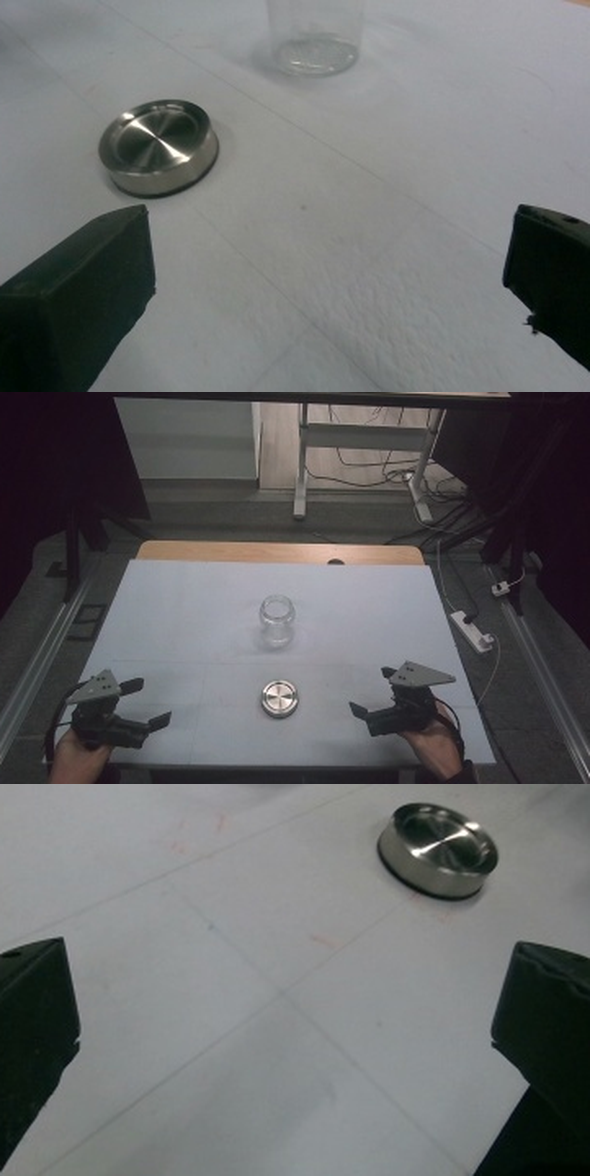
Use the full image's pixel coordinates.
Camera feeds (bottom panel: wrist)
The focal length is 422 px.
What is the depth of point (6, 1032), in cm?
6.7
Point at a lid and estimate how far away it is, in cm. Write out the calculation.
Pixel: (438, 850)
Opposite edges: (390, 822), (484, 879)
Size in pixels = √((484 − 390)² + (879 − 822)²) = 110 px
Physical size ≈ 6.6 cm
Distance = focal length × physical size ÷ size in pixels = 422 × 6.6 ÷ 110 = 25.3 cm
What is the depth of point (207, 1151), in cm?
15.0
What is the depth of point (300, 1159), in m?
0.155
